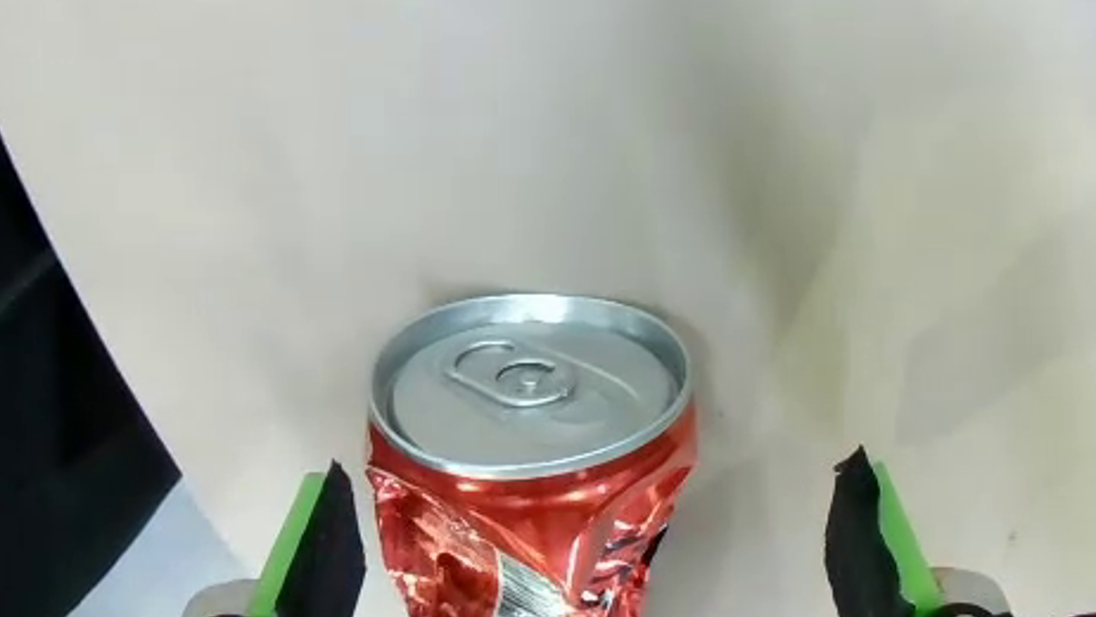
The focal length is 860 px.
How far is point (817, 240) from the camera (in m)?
0.138
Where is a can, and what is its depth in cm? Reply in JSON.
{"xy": [532, 444], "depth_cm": 12.2}
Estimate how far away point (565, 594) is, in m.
0.126
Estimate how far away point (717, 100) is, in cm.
13.3
